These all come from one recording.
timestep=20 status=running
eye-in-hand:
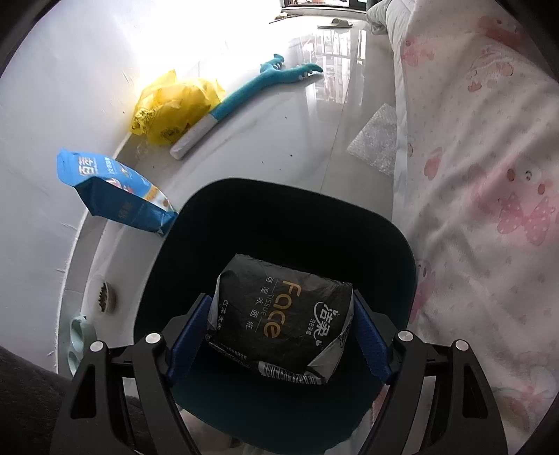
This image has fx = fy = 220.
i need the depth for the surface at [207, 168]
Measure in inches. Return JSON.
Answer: {"value_in": 22.7}
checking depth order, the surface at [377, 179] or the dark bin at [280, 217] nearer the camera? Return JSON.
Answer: {"value": "dark bin at [280, 217]"}
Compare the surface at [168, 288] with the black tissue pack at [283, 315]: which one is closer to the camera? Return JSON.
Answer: {"value": "black tissue pack at [283, 315]"}
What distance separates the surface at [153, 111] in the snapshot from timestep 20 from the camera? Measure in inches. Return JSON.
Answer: {"value_in": 20.2}
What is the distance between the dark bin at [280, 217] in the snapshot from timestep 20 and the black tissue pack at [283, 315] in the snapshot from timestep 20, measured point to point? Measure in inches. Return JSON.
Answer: {"value_in": 4.4}
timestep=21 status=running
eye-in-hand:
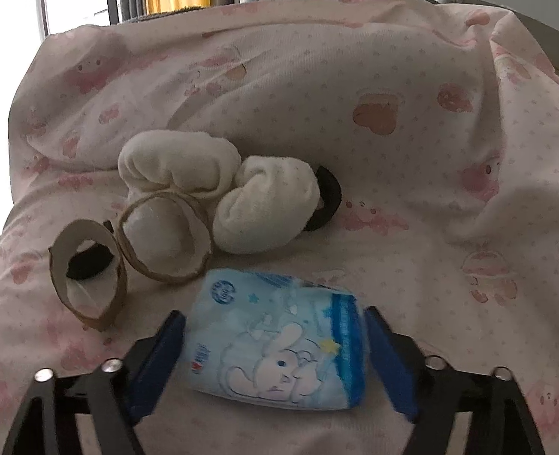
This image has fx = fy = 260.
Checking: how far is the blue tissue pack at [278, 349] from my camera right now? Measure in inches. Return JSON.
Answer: {"value_in": 3.8}
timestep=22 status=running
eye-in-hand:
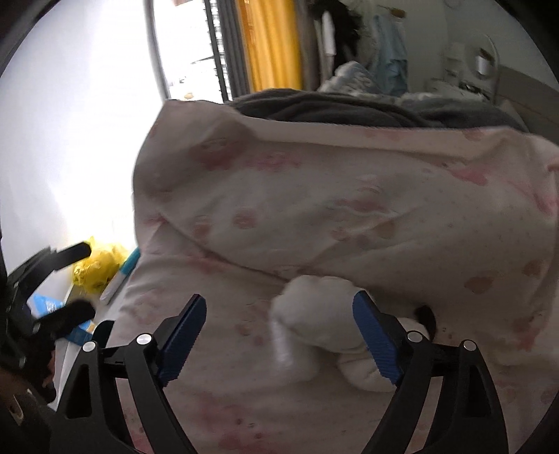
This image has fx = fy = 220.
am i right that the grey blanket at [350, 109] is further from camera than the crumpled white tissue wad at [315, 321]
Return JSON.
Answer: {"value": true}
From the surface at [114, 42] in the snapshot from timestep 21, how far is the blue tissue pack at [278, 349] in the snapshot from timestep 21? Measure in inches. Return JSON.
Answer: {"value_in": 13.2}
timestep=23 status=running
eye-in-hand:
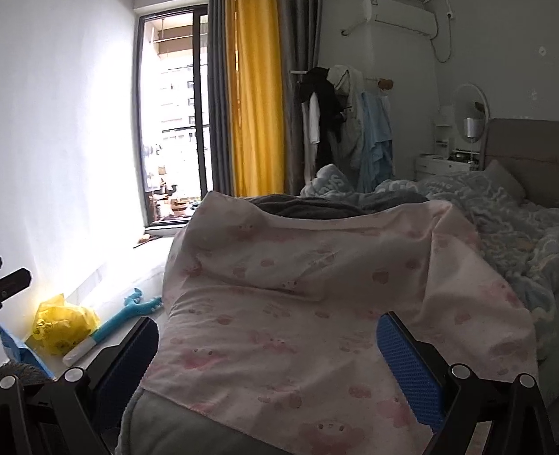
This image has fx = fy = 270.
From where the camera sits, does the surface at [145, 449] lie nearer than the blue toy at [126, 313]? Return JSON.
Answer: {"value": true}
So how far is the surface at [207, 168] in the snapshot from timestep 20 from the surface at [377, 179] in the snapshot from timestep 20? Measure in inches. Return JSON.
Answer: {"value_in": 18.1}
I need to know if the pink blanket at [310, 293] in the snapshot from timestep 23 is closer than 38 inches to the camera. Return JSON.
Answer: {"value": true}
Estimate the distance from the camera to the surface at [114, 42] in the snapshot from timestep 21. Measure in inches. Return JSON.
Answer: {"value_in": 7.9}
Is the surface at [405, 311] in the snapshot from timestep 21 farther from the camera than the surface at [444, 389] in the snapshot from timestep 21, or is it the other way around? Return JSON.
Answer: {"value": "surface at [405, 311] in the snapshot from timestep 21"}
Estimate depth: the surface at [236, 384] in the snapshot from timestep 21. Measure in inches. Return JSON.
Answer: {"value_in": 3.4}
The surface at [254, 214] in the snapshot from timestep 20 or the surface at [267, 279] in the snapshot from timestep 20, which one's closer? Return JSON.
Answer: {"value": "surface at [267, 279] in the snapshot from timestep 20"}
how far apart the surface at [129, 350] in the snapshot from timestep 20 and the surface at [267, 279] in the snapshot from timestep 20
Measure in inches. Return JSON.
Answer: {"value_in": 3.1}
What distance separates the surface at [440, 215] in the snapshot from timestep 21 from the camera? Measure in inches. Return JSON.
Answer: {"value_in": 6.7}
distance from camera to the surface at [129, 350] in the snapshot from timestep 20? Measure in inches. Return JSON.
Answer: {"value_in": 2.5}
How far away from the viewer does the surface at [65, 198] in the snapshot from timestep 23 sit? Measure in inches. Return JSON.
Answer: {"value_in": 46.9}
